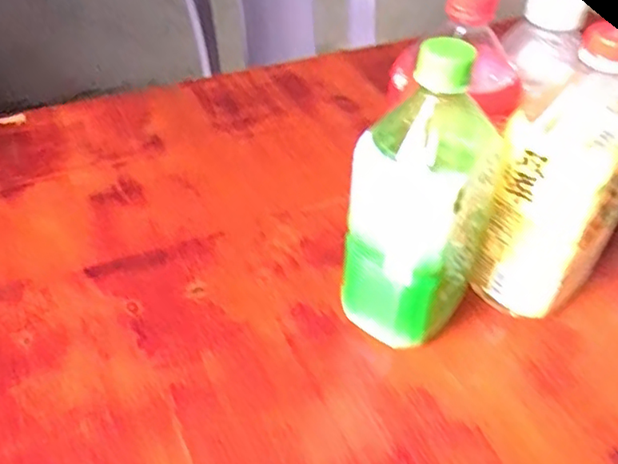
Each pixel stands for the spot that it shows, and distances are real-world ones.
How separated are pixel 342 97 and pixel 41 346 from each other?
0.424 m

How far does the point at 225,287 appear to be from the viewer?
0.498 meters

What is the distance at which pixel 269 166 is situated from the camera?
613 millimetres

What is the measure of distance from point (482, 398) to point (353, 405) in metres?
0.090

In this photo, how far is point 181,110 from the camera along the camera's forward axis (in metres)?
0.696

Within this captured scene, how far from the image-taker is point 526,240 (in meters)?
0.425

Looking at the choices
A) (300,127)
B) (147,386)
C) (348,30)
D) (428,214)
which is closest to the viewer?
(428,214)

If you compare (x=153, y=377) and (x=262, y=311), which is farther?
(x=262, y=311)

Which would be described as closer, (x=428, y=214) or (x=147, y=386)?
(x=428, y=214)

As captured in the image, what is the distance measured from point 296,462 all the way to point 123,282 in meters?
0.212

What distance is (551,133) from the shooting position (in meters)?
0.383

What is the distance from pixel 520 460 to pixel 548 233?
0.150 metres

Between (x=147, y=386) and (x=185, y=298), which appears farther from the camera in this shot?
(x=185, y=298)

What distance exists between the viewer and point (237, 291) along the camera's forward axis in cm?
49.4

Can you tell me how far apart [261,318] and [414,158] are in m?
0.195

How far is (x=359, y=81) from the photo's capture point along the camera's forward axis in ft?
2.366

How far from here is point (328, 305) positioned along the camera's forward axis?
1.609 feet

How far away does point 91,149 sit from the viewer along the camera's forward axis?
648 mm

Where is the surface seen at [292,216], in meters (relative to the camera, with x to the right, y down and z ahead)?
(-0.016, -0.014, 0.562)

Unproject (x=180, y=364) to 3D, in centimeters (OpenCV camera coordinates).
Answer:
(-9.4, 9.7, 44.2)

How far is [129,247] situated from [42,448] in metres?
0.190

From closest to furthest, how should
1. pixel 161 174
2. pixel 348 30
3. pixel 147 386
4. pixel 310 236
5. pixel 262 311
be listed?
pixel 147 386 → pixel 262 311 → pixel 310 236 → pixel 161 174 → pixel 348 30

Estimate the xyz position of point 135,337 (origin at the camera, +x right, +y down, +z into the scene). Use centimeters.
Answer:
(-13.1, 7.9, 45.8)
